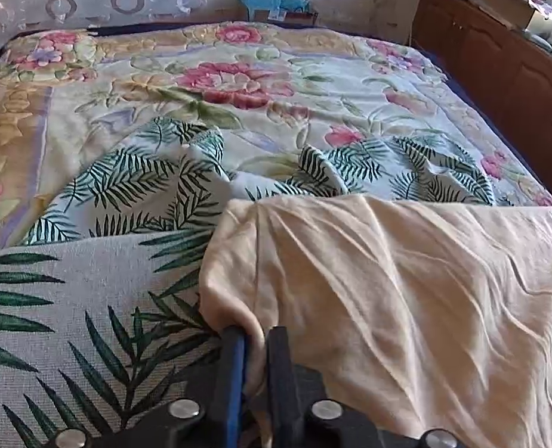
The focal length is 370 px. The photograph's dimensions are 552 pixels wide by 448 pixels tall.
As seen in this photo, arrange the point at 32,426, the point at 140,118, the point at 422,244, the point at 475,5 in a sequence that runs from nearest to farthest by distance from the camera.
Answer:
the point at 32,426
the point at 422,244
the point at 140,118
the point at 475,5

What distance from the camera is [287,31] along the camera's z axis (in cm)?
105.7

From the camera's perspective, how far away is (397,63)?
3.557ft

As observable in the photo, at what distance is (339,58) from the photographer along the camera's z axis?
100.6cm

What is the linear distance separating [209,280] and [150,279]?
0.090ft

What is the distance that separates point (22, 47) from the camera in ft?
2.484

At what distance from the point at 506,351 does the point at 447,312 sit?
36 mm

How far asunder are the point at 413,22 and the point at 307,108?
1565 millimetres

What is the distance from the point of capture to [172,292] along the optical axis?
0.137 metres

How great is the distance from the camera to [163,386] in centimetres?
11.3

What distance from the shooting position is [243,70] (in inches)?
33.20

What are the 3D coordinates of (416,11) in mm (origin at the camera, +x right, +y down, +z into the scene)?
(799, -1205, 1713)

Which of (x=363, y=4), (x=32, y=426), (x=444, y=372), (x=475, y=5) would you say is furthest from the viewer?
(x=363, y=4)

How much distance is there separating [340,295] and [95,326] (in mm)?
91

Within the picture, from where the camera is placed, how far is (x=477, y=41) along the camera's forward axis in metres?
1.395

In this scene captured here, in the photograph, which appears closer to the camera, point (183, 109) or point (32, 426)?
point (32, 426)

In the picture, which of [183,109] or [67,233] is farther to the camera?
[183,109]

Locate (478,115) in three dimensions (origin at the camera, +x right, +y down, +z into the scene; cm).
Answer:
(61.2, -33.6, 96.1)

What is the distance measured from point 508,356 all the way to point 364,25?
196.7cm

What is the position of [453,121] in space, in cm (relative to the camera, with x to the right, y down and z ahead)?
(47.6, -27.9, 88.3)

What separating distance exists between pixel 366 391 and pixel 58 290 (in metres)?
0.121

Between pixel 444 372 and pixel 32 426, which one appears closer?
pixel 32 426

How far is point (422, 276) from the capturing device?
5.79 inches
